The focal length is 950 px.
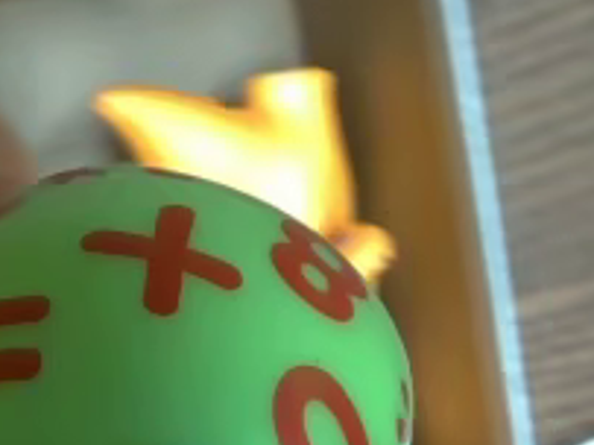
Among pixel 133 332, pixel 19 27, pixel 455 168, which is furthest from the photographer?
pixel 19 27

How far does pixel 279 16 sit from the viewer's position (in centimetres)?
32.1

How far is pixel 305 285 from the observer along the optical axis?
87 mm

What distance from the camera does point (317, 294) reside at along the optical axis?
0.09m

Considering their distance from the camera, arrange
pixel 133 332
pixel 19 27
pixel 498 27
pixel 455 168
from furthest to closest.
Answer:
pixel 498 27, pixel 19 27, pixel 455 168, pixel 133 332

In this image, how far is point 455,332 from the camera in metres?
0.26

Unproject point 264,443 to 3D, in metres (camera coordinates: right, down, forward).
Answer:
(-0.003, 0.017, 0.075)

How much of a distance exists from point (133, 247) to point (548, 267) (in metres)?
0.30

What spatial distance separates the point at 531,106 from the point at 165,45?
0.442ft

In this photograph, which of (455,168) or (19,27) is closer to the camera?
(455,168)

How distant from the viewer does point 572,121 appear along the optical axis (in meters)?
0.36

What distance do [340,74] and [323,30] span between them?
18 mm

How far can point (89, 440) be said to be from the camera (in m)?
0.07

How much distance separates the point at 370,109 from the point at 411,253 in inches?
1.70

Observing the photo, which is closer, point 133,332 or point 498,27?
point 133,332

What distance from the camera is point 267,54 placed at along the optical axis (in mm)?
320

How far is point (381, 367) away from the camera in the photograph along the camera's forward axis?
0.290 ft

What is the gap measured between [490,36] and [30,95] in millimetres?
163

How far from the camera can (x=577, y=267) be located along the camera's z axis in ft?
1.20

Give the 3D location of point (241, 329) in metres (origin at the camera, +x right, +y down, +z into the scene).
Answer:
(-0.005, 0.009, 0.079)

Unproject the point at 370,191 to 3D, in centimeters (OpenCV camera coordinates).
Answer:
(2.1, -0.9, 29.4)

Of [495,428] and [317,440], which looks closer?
[317,440]

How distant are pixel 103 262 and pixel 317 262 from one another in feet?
0.07
